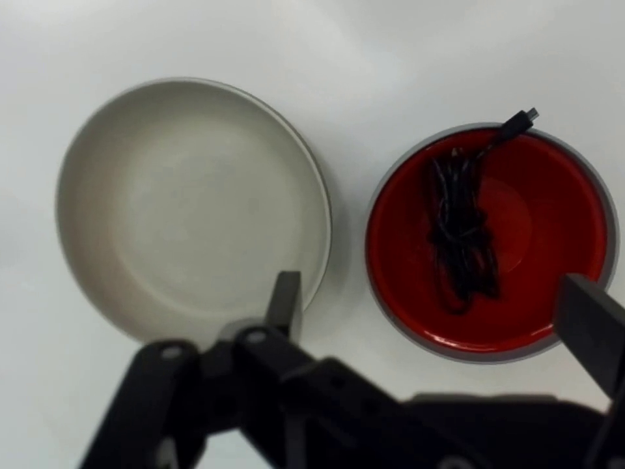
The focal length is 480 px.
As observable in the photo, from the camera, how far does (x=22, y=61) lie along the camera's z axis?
16.55 inches

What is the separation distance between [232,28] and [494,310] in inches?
12.10

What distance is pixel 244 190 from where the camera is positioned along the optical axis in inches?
16.06

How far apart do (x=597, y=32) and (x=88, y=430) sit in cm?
58.9

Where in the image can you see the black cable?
[463, 236]

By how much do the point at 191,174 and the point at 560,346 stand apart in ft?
1.164

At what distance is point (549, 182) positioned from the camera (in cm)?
33.3

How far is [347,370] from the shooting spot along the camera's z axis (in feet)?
0.312

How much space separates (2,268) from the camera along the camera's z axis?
47.3cm

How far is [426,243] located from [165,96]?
0.232 metres

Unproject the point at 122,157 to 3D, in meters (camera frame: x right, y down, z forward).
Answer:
(-0.157, -0.064, 0.408)

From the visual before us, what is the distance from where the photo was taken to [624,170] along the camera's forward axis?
0.369m

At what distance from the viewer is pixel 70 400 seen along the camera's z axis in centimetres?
49.9

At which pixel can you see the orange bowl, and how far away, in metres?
[555, 228], 0.350 metres

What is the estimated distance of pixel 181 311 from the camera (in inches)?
16.77

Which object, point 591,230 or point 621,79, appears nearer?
point 591,230

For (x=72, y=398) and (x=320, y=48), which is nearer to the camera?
(x=320, y=48)

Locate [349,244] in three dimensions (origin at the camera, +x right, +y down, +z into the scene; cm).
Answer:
(3.3, 0.9, 41.7)

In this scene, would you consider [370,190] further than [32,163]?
No
